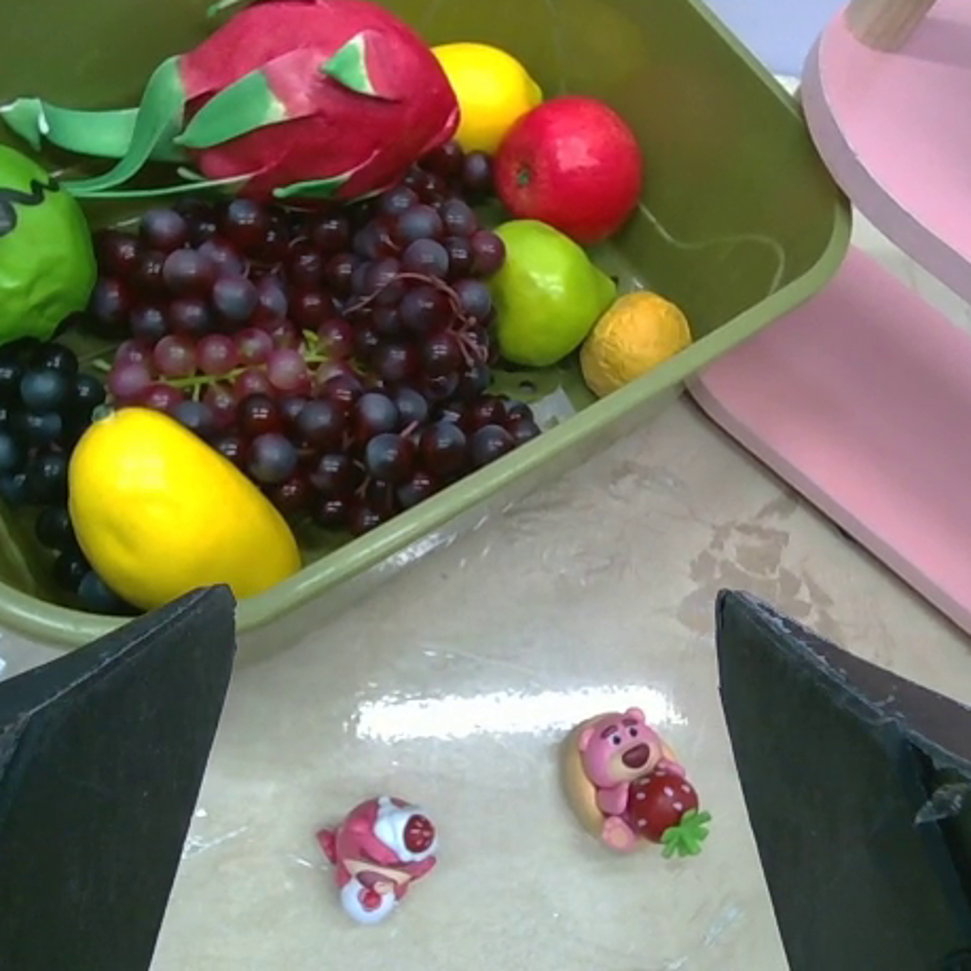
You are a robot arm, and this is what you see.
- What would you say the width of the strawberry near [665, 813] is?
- about 1.4 in
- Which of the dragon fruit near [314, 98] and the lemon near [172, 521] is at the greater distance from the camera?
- the dragon fruit
